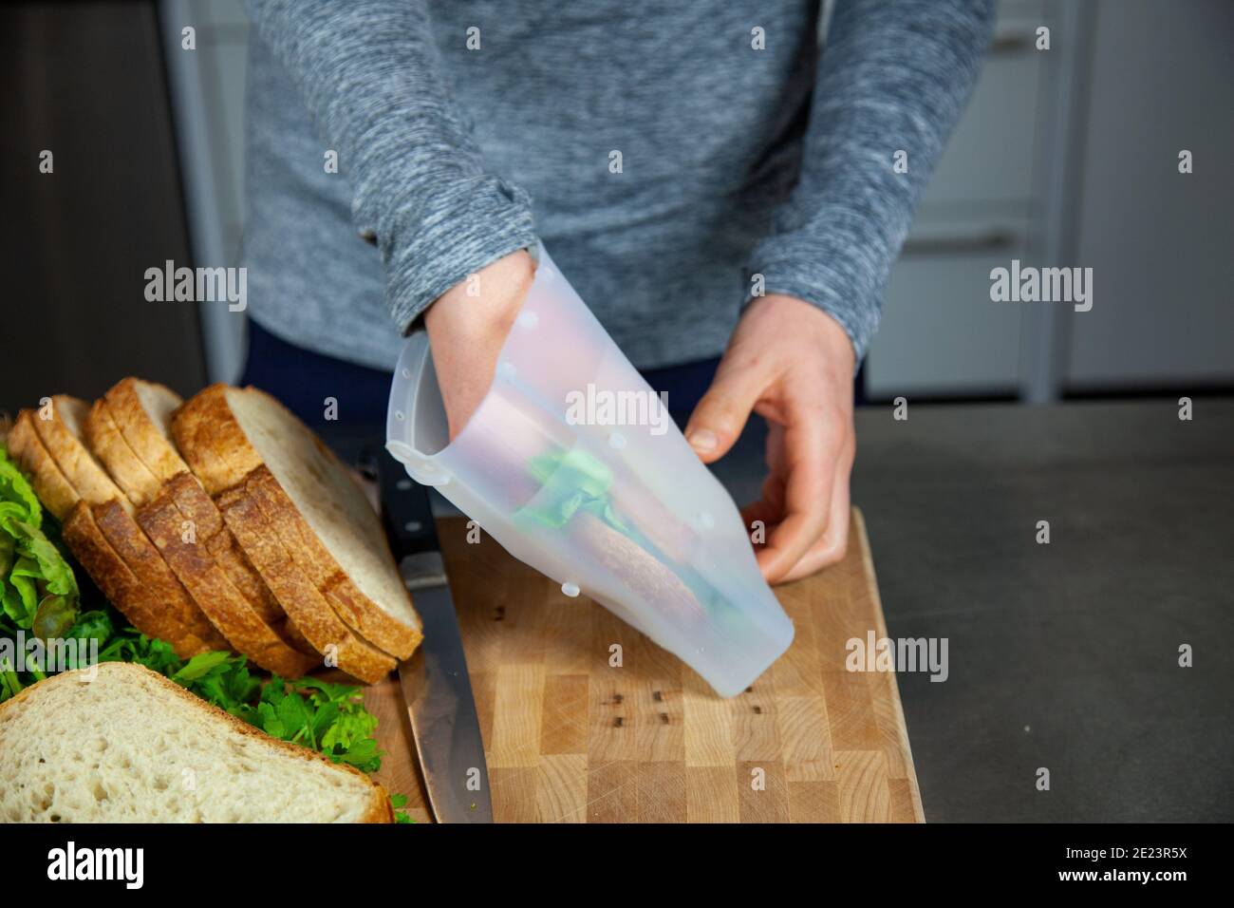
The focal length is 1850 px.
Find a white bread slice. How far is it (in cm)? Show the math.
Location: (303, 508)
Opposite edges: (201, 391), (419, 644)
Span in the image = √((419 - 201)² + (644 - 391)²) = 334 px
Real span ≈ 15.0 cm
Distance = focal length · real span / span in the image = 1850 · 15.0 / 334 = 83.1 cm
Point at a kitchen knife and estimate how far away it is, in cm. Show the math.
Location: (433, 658)
Opposite edges: (389, 455), (463, 822)
Span in the image = √((463 - 389)² + (822 - 455)²) = 374 px
Real span ≈ 16.4 cm
Distance = focal length · real span / span in the image = 1850 · 16.4 / 374 = 81.1 cm
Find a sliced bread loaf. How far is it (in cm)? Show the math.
Location: (188, 524)
Opposite edges: (109, 390), (284, 674)
Span in the image = √((284 - 109)² + (674 - 390)²) = 334 px
Real span ≈ 14.6 cm
Distance = focal length · real span / span in the image = 1850 · 14.6 / 334 = 80.9 cm
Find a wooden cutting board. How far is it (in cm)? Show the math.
Location: (666, 708)
Opposite edges: (370, 689), (904, 732)
Span in the image = √((904 - 370)² + (732 - 689)²) = 536 px
Real span ≈ 23.1 cm
Distance = focal length · real span / span in the image = 1850 · 23.1 / 536 = 79.7 cm
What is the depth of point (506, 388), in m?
0.707
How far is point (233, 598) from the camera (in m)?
0.801
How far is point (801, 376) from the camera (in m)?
0.835
